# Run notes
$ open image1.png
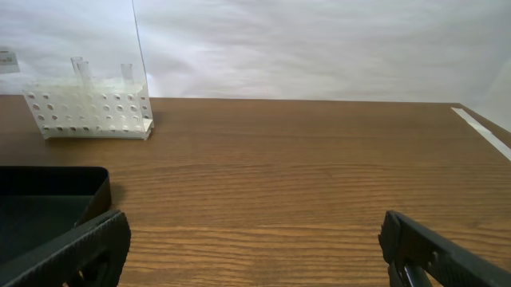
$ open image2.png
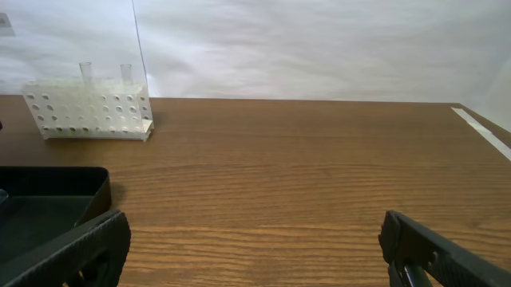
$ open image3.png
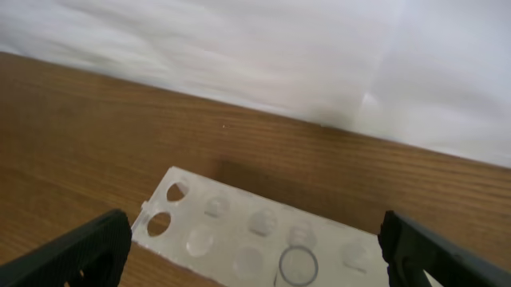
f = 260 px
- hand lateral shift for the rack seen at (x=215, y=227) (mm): left: 25
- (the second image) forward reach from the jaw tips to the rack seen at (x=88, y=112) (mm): 323
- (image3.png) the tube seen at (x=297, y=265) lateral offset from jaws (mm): right: 24
